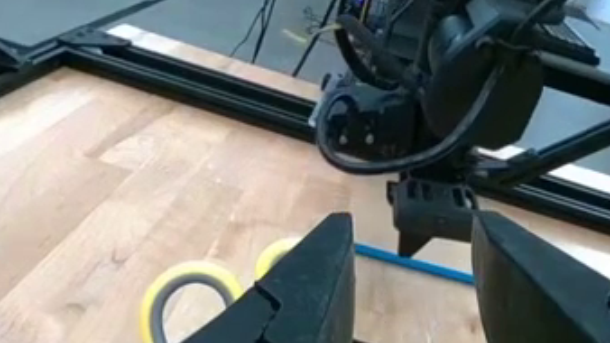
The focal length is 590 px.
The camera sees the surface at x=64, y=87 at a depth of 24.8 inches.
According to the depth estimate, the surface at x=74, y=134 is 22.0 inches from the camera.
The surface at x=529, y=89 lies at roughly 11.9 inches from the camera.
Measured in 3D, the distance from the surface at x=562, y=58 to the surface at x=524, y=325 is 43.1 inches.
